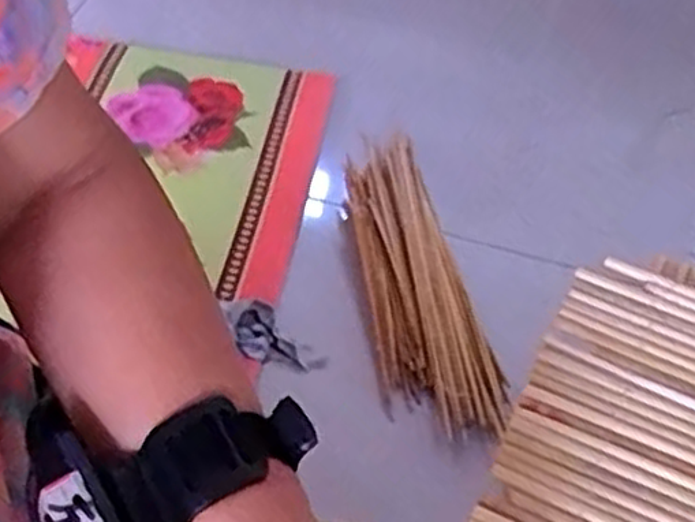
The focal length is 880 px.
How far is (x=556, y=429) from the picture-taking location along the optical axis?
0.454 metres

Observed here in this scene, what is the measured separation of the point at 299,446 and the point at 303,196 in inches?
25.56

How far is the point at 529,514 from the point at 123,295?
221 mm

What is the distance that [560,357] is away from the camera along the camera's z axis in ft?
1.569

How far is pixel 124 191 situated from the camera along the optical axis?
0.362 meters

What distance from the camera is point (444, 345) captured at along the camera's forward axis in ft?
2.709

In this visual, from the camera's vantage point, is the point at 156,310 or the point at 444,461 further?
the point at 444,461

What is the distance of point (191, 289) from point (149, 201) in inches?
1.70

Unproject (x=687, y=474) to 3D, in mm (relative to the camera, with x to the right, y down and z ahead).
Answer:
(167, 105, 441)

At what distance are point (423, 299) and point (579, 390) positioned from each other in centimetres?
39.8

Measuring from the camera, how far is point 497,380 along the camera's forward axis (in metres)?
0.812

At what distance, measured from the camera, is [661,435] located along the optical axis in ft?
1.489

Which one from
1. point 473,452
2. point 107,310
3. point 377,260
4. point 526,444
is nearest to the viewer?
point 107,310

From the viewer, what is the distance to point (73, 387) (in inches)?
13.86

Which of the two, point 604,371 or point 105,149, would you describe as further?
point 604,371

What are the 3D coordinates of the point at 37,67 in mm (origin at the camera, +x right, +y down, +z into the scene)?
(-110, -69, 308)

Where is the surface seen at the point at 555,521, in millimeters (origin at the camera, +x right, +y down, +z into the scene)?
(98, 123, 424)

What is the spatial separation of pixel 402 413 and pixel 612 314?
0.354 m

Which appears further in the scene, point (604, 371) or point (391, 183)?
point (391, 183)

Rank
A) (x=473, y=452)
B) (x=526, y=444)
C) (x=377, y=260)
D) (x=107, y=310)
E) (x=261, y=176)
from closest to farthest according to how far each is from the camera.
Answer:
1. (x=107, y=310)
2. (x=526, y=444)
3. (x=473, y=452)
4. (x=377, y=260)
5. (x=261, y=176)

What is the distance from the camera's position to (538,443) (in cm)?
44.9

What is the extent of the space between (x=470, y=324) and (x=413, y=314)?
5.5cm

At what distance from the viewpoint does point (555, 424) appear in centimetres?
45.5
